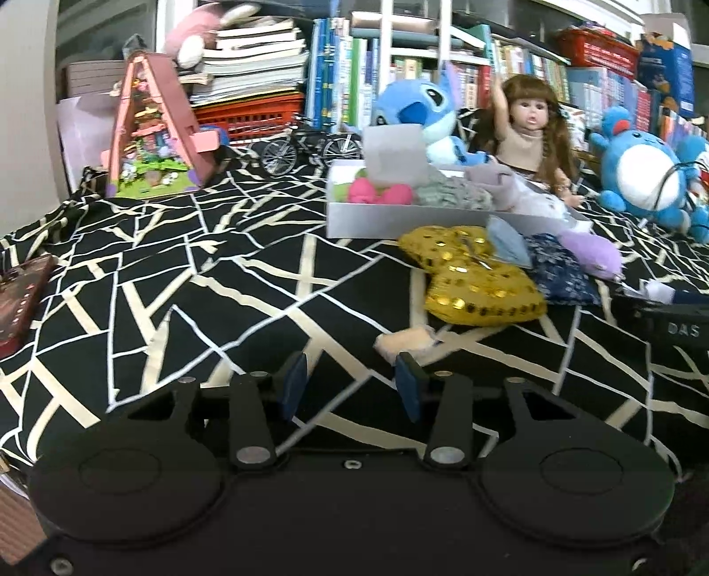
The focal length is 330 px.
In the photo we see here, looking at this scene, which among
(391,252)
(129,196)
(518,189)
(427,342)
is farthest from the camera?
(129,196)

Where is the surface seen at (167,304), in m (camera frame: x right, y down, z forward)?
(-0.130, 0.018, 0.206)

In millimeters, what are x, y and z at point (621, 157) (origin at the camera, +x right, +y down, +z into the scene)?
(508, -230, 435)

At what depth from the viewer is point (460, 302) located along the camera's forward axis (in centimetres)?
18.0

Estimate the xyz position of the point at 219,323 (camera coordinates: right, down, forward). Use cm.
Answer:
(-8.2, 2.7, 19.2)

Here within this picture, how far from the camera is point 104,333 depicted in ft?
0.574

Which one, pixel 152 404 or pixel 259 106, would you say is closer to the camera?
pixel 152 404

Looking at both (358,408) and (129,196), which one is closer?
(358,408)

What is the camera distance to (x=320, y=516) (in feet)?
0.143

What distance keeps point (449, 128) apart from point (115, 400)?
535 millimetres

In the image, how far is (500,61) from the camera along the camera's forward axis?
0.532m

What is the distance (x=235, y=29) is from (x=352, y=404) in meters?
0.679

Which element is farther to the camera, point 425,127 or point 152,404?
point 425,127

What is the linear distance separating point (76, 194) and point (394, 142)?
0.496 m

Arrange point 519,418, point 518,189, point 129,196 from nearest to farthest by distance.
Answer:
point 519,418 < point 518,189 < point 129,196

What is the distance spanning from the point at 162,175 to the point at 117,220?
11.9 centimetres

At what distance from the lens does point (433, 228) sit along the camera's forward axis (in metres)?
0.249

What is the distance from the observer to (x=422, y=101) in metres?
0.437

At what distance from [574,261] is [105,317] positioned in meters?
0.361

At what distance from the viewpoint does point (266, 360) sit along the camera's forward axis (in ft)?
0.558

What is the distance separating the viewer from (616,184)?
1.513ft

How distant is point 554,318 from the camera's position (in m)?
0.204

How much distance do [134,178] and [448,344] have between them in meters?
0.512
